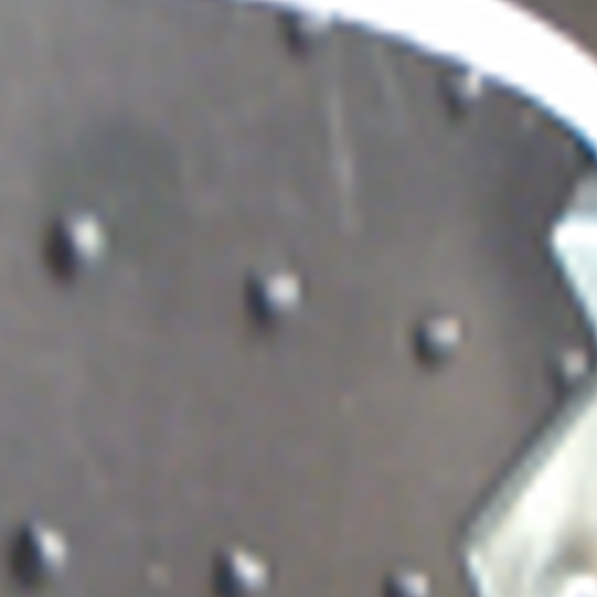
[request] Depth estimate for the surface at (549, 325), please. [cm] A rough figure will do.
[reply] 15 centimeters
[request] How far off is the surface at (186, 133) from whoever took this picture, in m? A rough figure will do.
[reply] 0.12 meters
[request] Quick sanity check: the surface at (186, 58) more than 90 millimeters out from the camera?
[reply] yep
